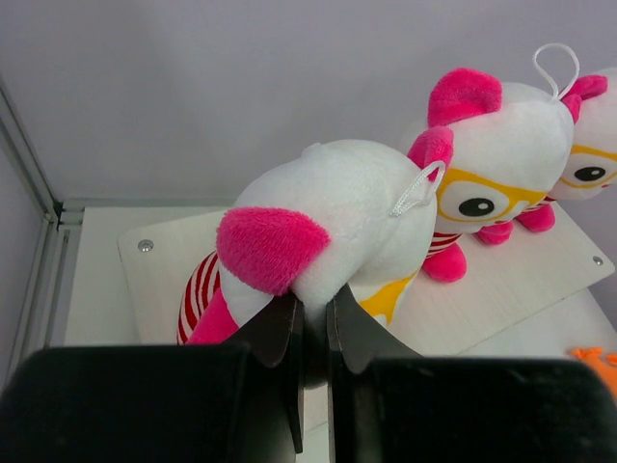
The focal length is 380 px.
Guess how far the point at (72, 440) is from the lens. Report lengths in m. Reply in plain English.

That's 0.030 m.

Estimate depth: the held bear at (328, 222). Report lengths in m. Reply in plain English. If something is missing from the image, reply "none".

The depth is 0.116 m.

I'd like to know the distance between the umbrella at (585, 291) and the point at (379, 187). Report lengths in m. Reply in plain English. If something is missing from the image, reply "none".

none

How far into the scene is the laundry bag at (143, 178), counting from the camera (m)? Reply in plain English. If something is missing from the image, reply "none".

none

